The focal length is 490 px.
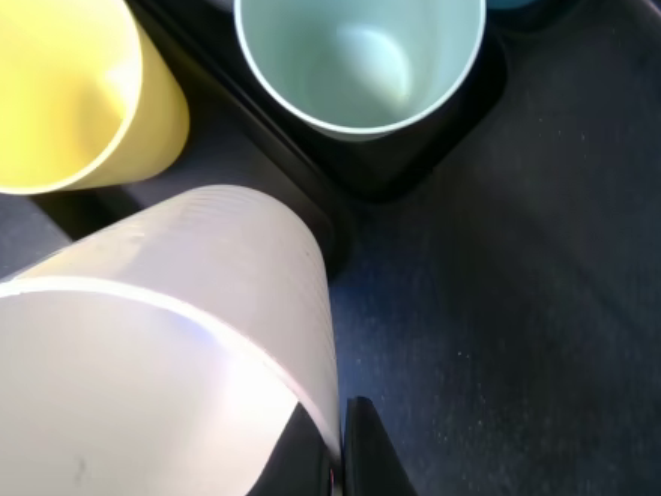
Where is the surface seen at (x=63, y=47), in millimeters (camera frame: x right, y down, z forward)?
(-108, -81, 199)

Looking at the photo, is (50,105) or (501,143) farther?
(501,143)

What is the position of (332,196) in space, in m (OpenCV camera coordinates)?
(0.001, -0.027, 0.254)

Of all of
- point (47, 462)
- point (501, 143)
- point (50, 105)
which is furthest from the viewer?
point (501, 143)

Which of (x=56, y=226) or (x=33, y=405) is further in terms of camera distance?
(x=56, y=226)

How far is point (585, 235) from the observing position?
0.256 m

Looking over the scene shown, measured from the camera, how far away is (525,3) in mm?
249

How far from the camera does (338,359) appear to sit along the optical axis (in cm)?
26.2

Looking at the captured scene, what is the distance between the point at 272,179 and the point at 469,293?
11.9cm

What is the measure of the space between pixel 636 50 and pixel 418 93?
0.392 feet

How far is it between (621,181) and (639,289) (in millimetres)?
59

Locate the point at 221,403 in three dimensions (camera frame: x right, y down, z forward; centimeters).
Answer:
(-3.2, 4.6, 14.5)

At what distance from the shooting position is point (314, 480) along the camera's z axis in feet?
0.211

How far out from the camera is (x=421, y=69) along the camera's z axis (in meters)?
0.230

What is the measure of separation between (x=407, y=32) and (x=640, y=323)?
0.195 metres

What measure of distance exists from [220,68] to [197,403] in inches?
6.79

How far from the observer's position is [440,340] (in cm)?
26.2

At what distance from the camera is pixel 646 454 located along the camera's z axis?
0.878 ft

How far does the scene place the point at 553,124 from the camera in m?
0.250

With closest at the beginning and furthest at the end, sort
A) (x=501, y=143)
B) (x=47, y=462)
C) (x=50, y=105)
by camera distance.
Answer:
(x=47, y=462) < (x=50, y=105) < (x=501, y=143)

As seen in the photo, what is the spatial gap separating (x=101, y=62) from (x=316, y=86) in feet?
0.324

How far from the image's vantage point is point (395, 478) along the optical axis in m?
0.064

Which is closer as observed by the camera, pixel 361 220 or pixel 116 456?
pixel 116 456
